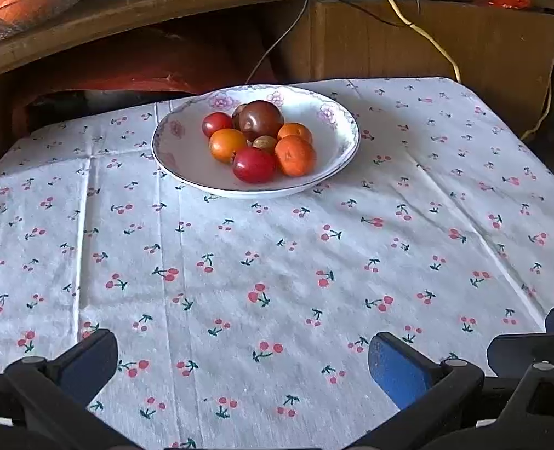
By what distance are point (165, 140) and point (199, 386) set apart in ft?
0.746

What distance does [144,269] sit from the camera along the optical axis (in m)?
0.279

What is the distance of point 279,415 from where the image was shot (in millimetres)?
203

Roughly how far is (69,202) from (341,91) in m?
0.317

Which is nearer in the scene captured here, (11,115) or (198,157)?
(198,157)

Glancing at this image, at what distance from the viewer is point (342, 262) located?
0.286 metres

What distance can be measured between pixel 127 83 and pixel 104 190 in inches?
6.24

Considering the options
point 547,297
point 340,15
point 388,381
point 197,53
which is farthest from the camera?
point 197,53

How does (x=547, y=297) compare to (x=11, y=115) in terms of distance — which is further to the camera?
(x=11, y=115)

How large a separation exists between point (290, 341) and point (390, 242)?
11.1 centimetres

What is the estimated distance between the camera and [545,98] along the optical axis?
0.594 meters

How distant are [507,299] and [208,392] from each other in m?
0.210

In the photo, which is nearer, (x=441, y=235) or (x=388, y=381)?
(x=388, y=381)

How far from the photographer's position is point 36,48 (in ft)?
1.020

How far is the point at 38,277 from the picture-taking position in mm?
267

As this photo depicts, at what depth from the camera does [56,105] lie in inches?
16.85

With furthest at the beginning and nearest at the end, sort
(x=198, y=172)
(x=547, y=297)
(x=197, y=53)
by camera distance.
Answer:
(x=197, y=53)
(x=198, y=172)
(x=547, y=297)

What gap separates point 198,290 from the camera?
0.267m

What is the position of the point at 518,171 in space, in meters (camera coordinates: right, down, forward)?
(0.241, -0.054, 0.353)

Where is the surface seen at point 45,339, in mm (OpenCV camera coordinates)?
(-151, 75, 229)

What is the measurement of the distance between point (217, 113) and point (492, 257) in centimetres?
27.7

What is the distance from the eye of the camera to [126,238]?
0.302m

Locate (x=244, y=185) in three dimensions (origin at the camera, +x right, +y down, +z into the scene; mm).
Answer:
(-27, -33, 337)
